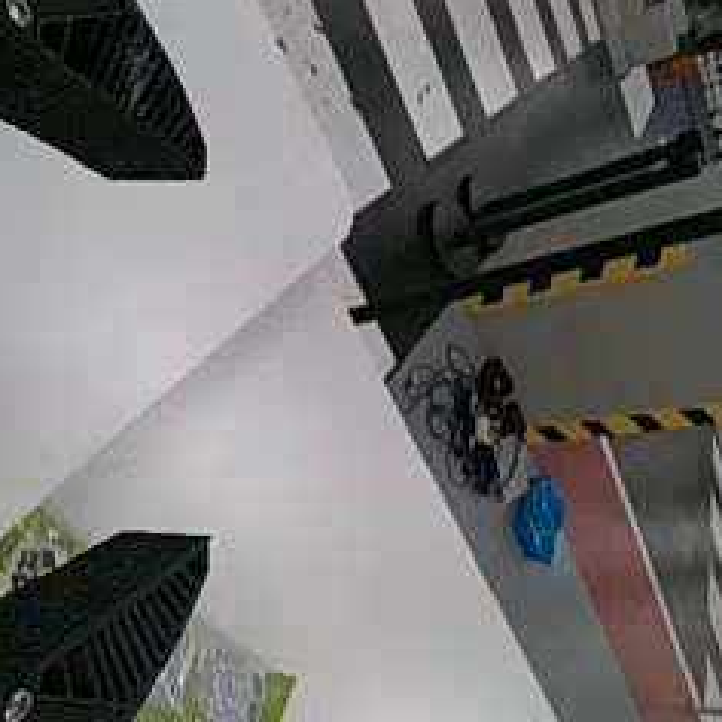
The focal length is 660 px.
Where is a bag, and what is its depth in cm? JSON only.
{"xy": [537, 519], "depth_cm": 251.0}
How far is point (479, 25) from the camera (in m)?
3.040
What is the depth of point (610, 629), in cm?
320.8
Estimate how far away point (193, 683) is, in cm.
38.6
